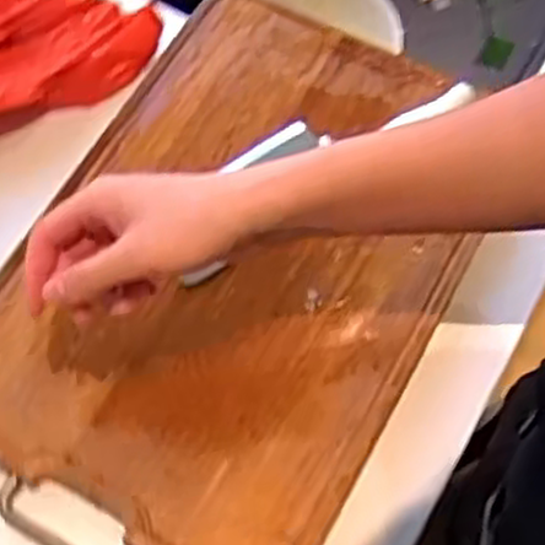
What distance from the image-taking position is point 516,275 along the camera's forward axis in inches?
28.73

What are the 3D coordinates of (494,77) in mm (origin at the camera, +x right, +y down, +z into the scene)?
(240, -211, 1075)

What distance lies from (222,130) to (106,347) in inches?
7.80

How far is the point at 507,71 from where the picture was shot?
1.073 m

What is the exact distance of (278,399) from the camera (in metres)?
0.670

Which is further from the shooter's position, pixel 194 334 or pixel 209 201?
pixel 194 334

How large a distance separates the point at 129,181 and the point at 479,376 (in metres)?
0.322

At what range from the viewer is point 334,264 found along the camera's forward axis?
0.705m

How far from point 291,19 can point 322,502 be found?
1.283 feet

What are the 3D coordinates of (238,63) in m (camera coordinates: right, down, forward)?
(-0.028, -0.170, 0.787)

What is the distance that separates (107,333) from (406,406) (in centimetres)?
22.5

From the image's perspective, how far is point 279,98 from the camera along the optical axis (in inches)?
30.43

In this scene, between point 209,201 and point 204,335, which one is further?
point 204,335

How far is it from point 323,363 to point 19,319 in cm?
21.8

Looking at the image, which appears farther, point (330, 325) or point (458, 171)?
point (330, 325)

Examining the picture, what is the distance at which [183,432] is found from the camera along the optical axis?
664 mm

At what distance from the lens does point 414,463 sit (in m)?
0.689

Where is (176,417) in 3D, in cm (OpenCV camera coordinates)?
(-6.7, 10.1, 66.9)

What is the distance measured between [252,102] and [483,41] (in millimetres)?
416

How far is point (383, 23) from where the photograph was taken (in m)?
1.051

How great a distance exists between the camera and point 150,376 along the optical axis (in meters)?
0.672
